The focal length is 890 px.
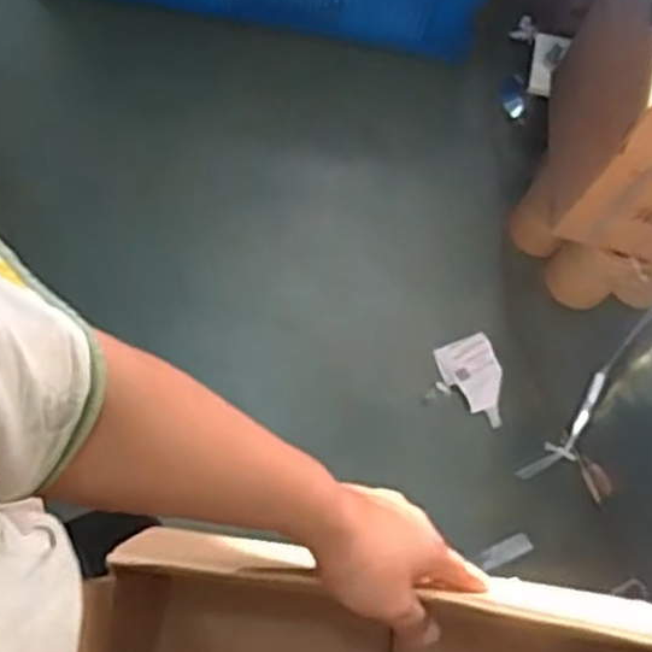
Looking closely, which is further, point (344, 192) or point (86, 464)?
point (344, 192)

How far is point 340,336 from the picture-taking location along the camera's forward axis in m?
1.365

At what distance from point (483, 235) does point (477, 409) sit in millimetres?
256

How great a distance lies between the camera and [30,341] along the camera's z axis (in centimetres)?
33.2

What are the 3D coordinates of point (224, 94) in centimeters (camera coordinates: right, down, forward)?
(-16.7, -38.4, 142.4)

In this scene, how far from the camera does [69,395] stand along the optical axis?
0.355 m

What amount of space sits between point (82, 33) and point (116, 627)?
1.020 meters

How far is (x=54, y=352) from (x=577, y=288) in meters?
1.012

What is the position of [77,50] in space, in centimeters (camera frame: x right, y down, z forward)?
(-41.6, -46.2, 141.7)

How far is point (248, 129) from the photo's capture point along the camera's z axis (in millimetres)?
1419

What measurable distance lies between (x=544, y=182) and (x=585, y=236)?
12.7 cm

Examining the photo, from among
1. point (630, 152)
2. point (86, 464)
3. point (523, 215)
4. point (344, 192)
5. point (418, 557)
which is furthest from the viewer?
point (344, 192)

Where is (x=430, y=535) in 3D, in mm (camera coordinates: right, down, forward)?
(59, 116, 541)

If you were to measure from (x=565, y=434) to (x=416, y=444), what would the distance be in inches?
8.15

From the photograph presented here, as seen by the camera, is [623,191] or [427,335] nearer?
[623,191]

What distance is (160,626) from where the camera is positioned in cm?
76.1

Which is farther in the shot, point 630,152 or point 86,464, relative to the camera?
point 630,152

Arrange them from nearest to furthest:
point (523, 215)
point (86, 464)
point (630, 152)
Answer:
point (86, 464)
point (630, 152)
point (523, 215)

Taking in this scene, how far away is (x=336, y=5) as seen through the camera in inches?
53.34

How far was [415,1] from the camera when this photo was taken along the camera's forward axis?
1328 mm

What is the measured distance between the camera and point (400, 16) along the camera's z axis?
135.8 centimetres

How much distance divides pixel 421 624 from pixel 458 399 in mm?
799

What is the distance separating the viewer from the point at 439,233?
1.372m
